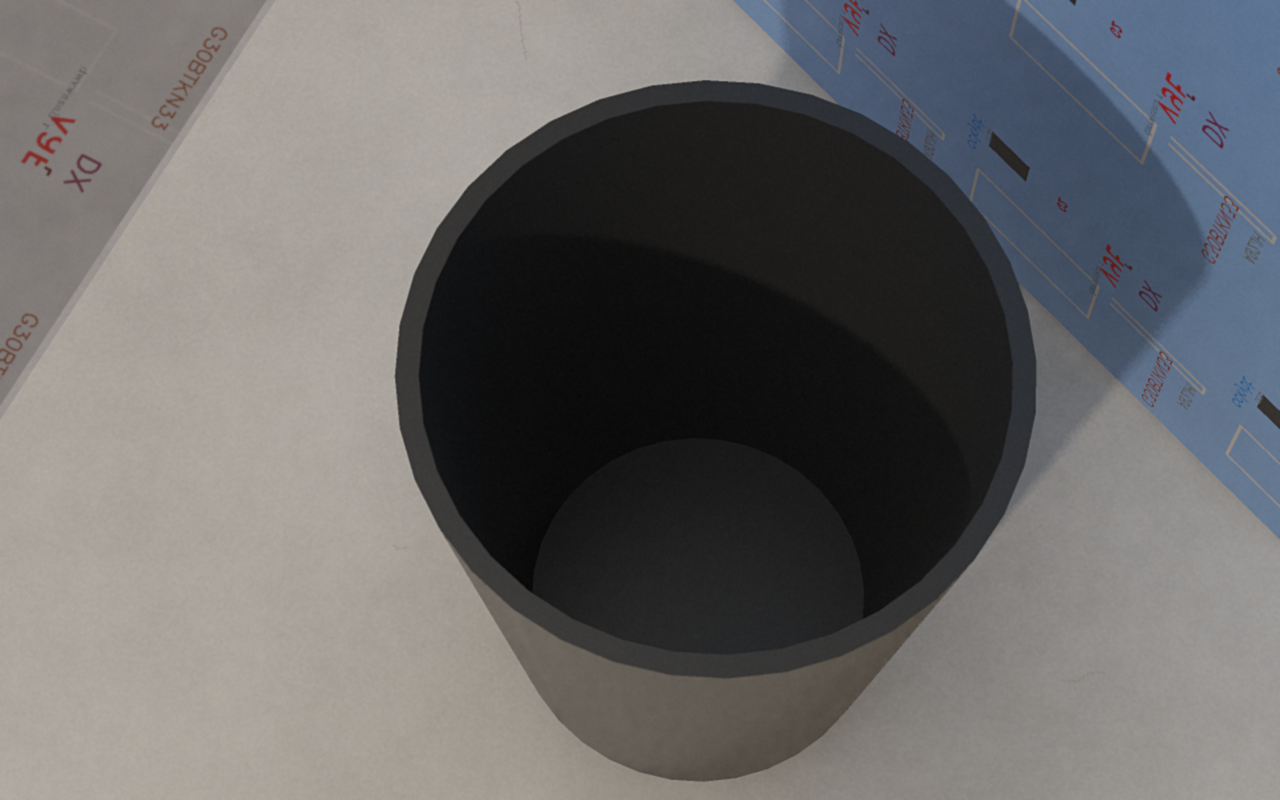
Input: Could you tell me how far apart the spot at (x=1254, y=333) and the cup near (x=713, y=411) really are in cm? Format: JSON
Output: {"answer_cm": 8.4}
Input: What's the camera depth reading for the cup near (x=713, y=411) in cm? Format: JSON
Output: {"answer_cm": 50.2}
Input: I wonder if the spot at (x=549, y=535) is further away from the camera than the spot at (x=569, y=660). Format: JSON
Output: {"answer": true}
